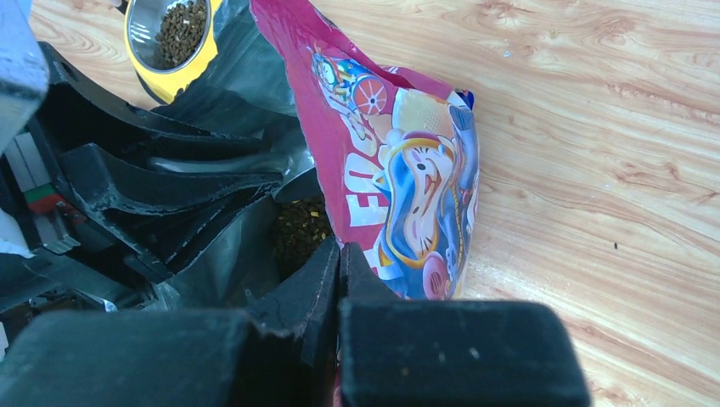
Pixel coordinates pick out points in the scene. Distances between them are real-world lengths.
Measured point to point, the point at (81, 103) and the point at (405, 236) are 13.9 cm apart.
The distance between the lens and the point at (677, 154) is 35.9 cm.
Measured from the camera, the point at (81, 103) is 12.8 cm away.
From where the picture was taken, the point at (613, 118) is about 37.4 cm away.
